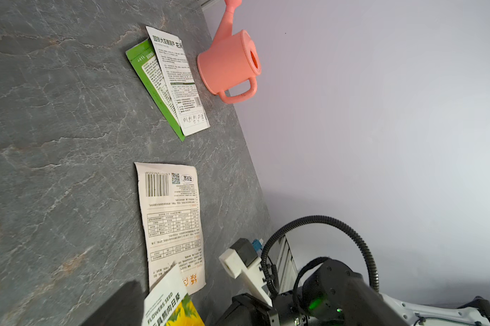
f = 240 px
Operator: Please find the distance between the green packet at pixel [140, 54] and the gripper's fingertips. Roughly is fine.
Robot: approximately 14 inches
